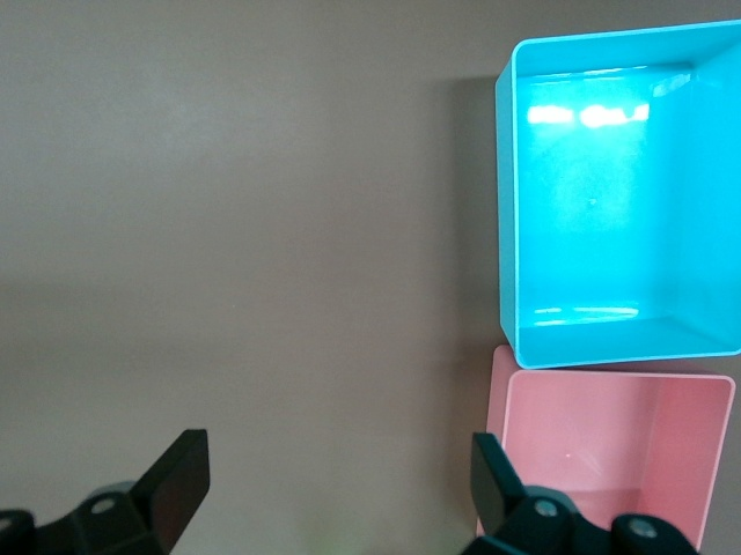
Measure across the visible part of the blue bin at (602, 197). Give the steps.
Physical size ≈ 29.5 cm
Edge pixels: (617, 33), (625, 361)
Apparent size = √((625 - 617)² + (361 - 33)²) = 328 px
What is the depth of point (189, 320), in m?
0.506
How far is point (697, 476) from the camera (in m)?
0.489
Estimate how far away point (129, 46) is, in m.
0.445
